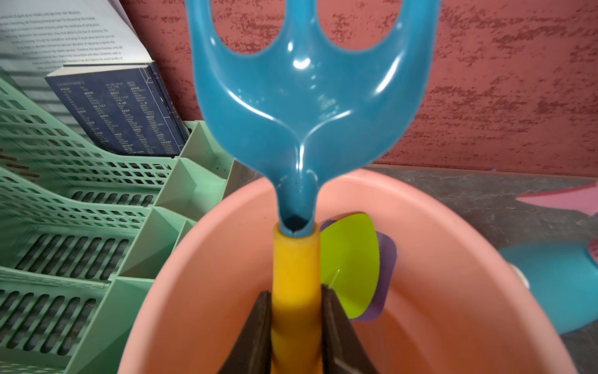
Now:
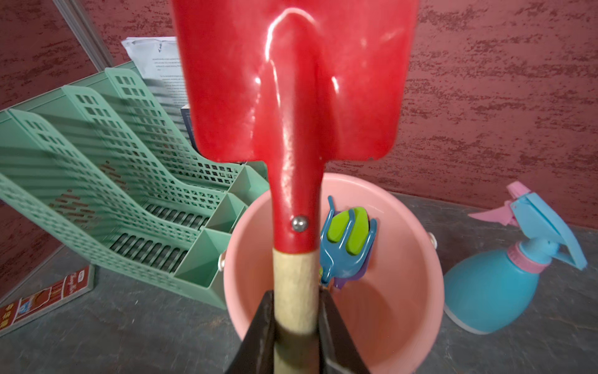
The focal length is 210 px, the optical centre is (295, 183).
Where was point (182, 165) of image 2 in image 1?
[84, 167]
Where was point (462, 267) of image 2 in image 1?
hidden
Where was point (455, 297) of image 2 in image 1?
hidden
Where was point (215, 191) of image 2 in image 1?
[134, 207]
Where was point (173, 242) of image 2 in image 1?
[83, 290]
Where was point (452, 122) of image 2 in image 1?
[464, 64]
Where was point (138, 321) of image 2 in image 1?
out of view
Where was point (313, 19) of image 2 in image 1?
out of view
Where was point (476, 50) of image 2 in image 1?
out of view
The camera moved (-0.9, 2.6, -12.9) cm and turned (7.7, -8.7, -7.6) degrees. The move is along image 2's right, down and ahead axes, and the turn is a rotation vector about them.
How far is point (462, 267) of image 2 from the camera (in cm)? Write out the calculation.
Match in image 1: hidden, so can't triangulate
Depth by eye ~ 30.0 cm
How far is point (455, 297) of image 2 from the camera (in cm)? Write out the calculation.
Match in image 1: hidden, so can't triangulate
Depth by eye ~ 30.5 cm
